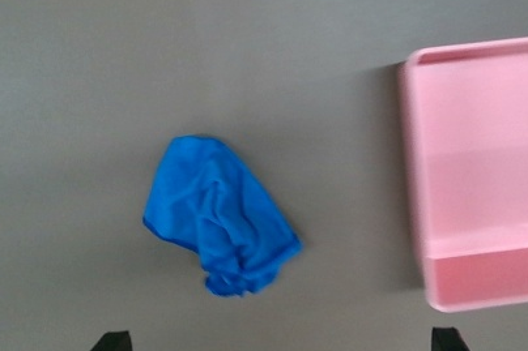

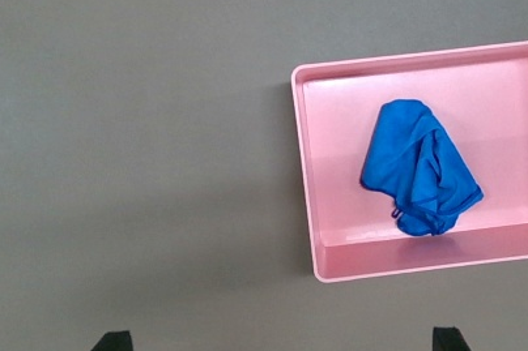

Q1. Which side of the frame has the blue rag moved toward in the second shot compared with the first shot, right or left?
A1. right

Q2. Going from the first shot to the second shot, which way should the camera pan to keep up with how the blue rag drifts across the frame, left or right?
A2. right

